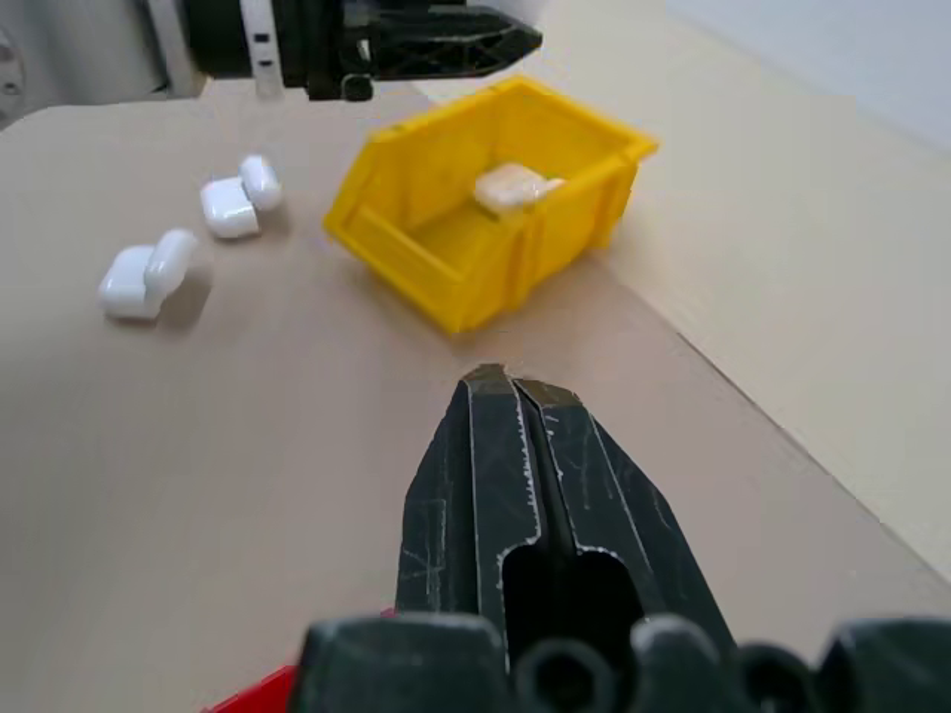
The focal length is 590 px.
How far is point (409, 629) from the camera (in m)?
0.048
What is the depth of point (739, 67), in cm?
64.0
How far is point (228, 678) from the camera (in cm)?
21.5
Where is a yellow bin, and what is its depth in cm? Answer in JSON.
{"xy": [407, 214], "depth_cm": 38.0}
